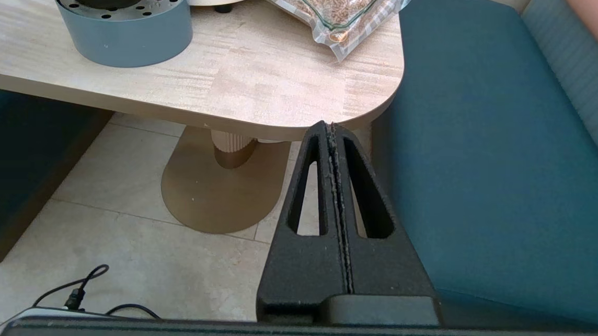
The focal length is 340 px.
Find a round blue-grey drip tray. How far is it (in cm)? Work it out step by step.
Position in the image: (134, 36)
Endpoints: (67, 28), (189, 7)
Span in the image = sqrt((189 - 67)**2 + (28 - 7)**2) = 124 px
Actual span ~ 11.3 cm
Distance from the camera = focal length * actual span / span in the image = 340 * 11.3 / 124 = 31.0 cm
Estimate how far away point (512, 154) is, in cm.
74.6
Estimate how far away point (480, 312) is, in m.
0.581
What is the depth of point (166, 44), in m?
0.336
